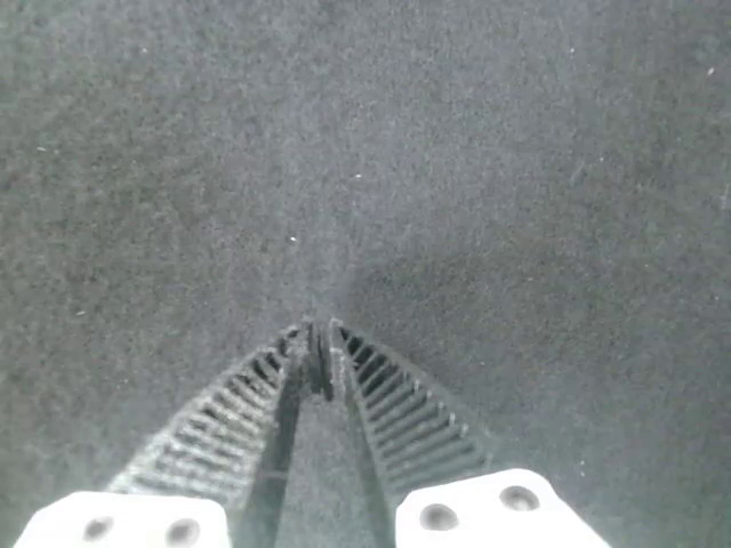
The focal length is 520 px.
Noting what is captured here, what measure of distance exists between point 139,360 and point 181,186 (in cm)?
4.8

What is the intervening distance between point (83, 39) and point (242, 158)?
0.053m

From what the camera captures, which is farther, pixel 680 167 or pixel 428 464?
pixel 680 167

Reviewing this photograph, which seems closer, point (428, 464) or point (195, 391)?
point (428, 464)

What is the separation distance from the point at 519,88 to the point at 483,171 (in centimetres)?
2.4

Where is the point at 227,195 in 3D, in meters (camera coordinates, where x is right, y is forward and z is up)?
(-0.036, 0.141, 0.019)

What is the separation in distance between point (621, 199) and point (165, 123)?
0.413ft

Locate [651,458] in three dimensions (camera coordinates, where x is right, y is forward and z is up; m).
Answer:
(0.084, 0.149, -0.055)

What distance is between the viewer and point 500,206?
5.64 inches

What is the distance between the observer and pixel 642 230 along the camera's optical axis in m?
0.144

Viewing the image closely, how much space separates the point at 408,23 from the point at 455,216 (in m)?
0.053

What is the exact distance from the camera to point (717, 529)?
0.496ft

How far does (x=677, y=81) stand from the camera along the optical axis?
140 millimetres

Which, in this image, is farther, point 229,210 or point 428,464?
point 229,210

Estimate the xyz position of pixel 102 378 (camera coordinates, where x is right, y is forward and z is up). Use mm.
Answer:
(-68, 139, -30)

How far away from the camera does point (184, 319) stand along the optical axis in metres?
0.142

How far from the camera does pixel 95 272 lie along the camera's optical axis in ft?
0.466

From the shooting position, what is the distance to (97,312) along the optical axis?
0.141 metres

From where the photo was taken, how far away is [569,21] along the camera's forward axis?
0.138 m

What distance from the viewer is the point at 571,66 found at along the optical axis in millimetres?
139

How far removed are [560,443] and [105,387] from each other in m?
0.127
